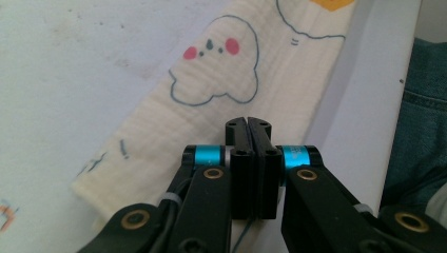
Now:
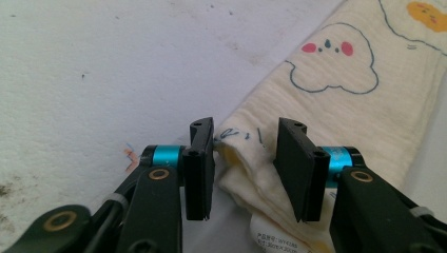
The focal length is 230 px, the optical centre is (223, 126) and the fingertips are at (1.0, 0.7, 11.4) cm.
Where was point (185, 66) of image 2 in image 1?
[69, 99]
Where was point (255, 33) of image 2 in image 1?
[149, 42]
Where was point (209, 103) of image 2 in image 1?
[95, 134]
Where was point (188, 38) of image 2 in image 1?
[73, 66]
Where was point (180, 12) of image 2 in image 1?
[65, 38]
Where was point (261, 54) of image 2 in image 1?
[155, 64]
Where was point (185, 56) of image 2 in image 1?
[69, 87]
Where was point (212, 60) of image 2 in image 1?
[99, 85]
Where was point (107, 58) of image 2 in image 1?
out of view
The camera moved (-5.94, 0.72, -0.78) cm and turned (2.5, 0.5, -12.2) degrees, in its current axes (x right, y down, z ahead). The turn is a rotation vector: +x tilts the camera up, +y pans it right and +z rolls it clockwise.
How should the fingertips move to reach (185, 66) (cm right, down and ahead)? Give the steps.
Match in image 1: (69, 99)
Lens distortion: small
Corrected for the turn = (69, 99) rotated by (-2.5, -0.5, 12.2) degrees = (75, 77)
Disparity in x = 75 - 185 = -110 px
Pixels from centre = 75 - 223 = -148 px
Depth = (focal length * move right - pixels from centre * move ahead) / disparity = (230 * (-5.94) - (-148) * (-0.78)) / (-110) = (-1366.2 - 115.44) / (-110) = -1481.64 / (-110) = 13.5 cm
Right of the camera = (x - centre x) * depth / focal length = (185 - 223) * 13.5 / 230 = -2.2 cm
Down from the camera = (y - centre y) * depth / focal length = (66 - 126) * 13.5 / 230 = -3.5 cm
Offset = (right, down, depth) - fingertips = (-2.2, -3.5, 13.5) - (1.0, 0.7, 11.4) = (-3.2, -4.2, 2.1) cm
Would the fingertips close on that exact spot? no
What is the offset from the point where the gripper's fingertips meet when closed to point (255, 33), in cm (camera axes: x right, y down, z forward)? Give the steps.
Match in image 1: (149, 42)
Lens distortion: small
Corrected for the turn = (149, 42) rotated by (-2.5, -0.5, 12.2) degrees = (166, 39)
Disparity in x = 166 - 255 = -89 px
Pixels from centre = 166 - 223 = -57 px
Depth = (focal length * move right - pixels from centre * move ahead) / disparity = (230 * (-5.94) - (-57) * (-0.78)) / (-89) = (-1366.2 - 44.46) / (-89) = -1410.66 / (-89) = 15.9 cm
Right of the camera = (x - centre x) * depth / focal length = (255 - 223) * 15.9 / 230 = 2.2 cm
Down from the camera = (y - centre y) * depth / focal length = (33 - 126) * 15.9 / 230 = -6.4 cm
Offset = (right, down, depth) - fingertips = (2.2, -6.4, 15.9) - (1.0, 0.7, 11.4) = (1.2, -7.1, 4.5) cm
Would the fingertips close on that exact spot? no
